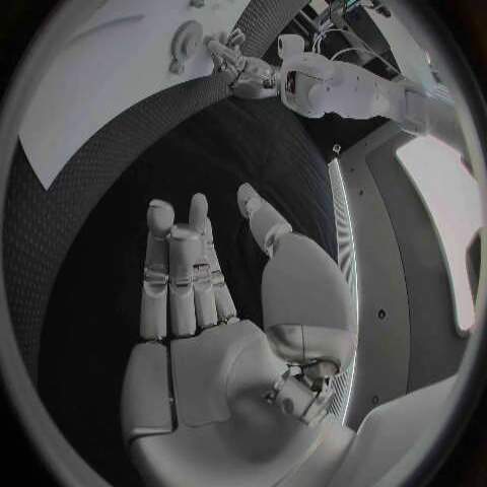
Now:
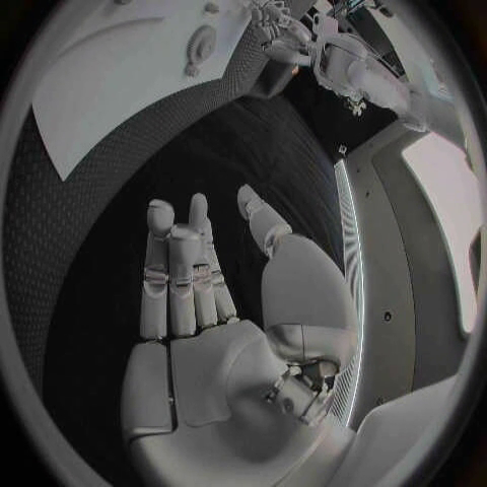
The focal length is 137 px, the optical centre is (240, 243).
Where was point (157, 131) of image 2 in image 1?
[143, 131]
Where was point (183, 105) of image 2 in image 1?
[169, 103]
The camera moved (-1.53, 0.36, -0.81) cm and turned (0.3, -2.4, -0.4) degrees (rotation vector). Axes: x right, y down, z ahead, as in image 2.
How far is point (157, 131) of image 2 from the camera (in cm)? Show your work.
Same point in image 1: (143, 131)
Lens distortion: too large to triangulate
Depth by eye ≈ 20.6 cm
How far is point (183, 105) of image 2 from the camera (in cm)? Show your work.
Same point in image 1: (169, 103)
Lens distortion: too large to triangulate
Depth by eye ≈ 21.9 cm
